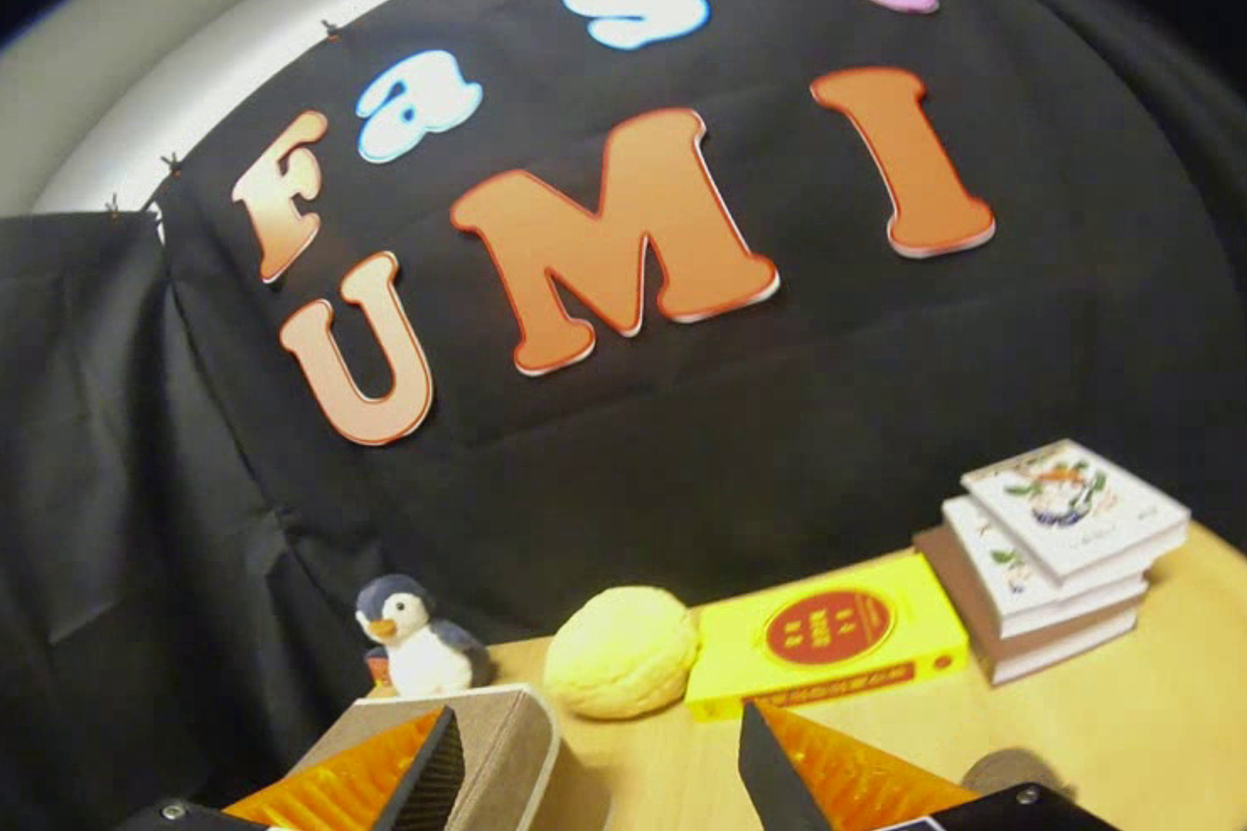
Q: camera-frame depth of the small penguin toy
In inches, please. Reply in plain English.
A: 24.2 in, roughly.
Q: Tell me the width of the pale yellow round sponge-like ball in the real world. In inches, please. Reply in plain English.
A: 5.6 in, roughly.
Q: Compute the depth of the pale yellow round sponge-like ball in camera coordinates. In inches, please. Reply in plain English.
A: Looks like 19.3 in.
